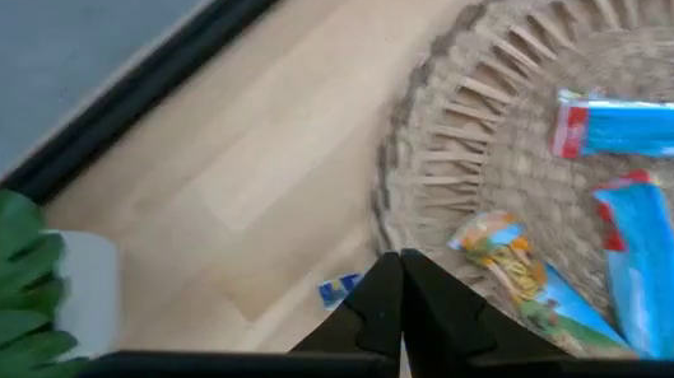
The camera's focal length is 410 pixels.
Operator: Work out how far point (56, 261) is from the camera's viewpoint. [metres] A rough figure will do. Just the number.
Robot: 0.16
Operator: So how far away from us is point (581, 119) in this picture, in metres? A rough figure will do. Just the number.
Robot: 0.24
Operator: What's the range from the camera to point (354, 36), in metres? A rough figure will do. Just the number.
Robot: 0.28
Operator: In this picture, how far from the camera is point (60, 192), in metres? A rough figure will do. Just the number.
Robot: 0.26
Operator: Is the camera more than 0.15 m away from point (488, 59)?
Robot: yes
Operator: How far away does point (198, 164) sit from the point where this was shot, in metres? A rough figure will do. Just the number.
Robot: 0.27
